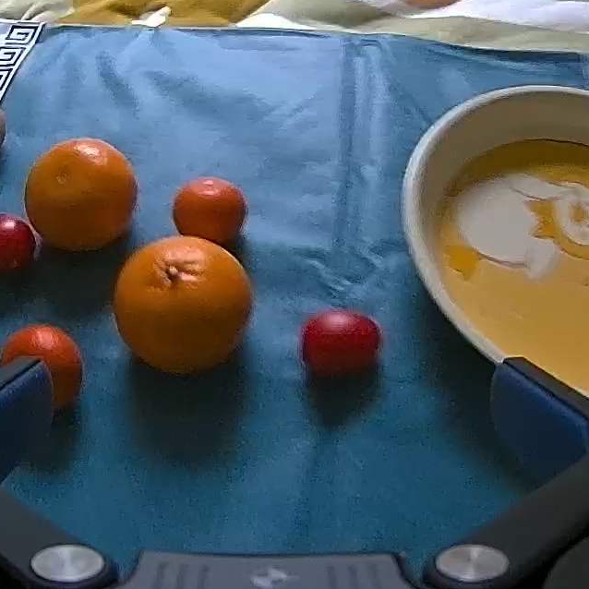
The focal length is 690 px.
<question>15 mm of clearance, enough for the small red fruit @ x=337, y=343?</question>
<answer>No</answer>
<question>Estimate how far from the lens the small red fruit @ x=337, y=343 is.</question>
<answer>29 cm</answer>
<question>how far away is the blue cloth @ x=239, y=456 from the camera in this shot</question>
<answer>28 cm</answer>
